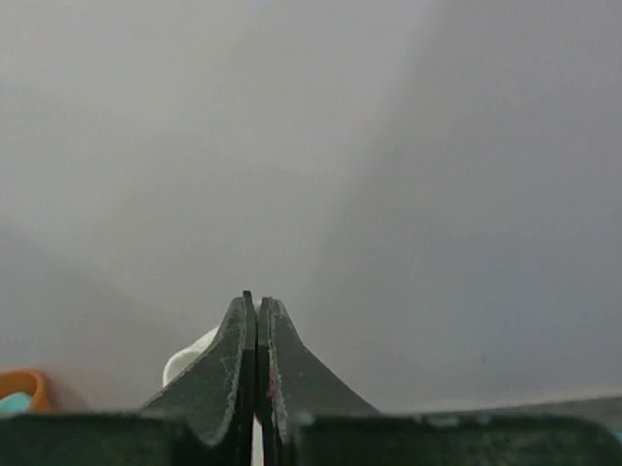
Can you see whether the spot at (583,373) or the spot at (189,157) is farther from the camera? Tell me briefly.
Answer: My answer is the spot at (583,373).
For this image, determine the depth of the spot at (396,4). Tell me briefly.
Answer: Around 588 millimeters.
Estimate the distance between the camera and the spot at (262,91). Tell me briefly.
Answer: About 641 millimeters.
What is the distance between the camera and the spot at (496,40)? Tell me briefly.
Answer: About 598 millimeters.
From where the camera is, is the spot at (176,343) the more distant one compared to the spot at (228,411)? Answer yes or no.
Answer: Yes
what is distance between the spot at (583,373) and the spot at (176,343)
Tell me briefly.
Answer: Approximately 591 millimeters.
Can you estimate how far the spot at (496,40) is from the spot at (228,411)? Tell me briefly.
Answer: approx 606 millimeters
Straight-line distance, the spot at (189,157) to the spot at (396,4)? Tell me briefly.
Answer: Approximately 299 millimeters.
